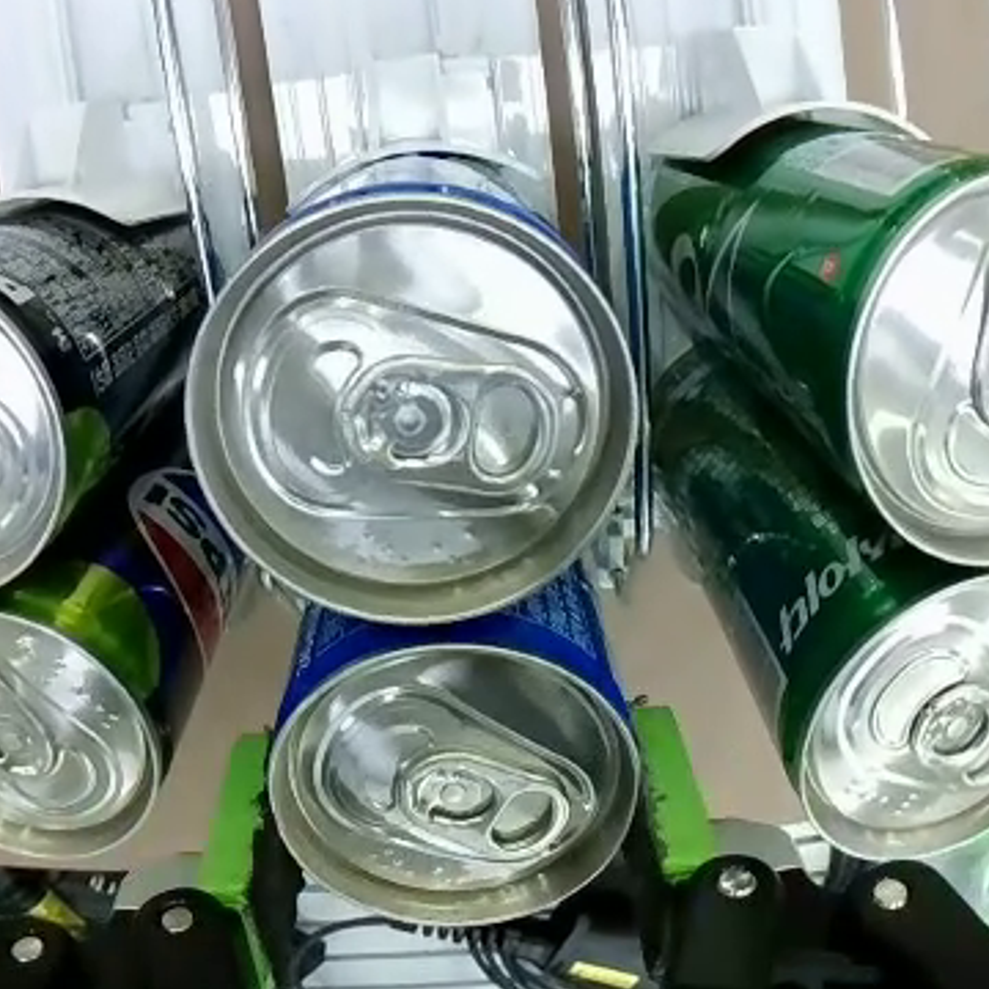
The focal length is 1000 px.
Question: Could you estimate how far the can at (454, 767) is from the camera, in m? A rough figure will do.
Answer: About 0.12 m

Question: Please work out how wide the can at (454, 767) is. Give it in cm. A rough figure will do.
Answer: About 5 cm

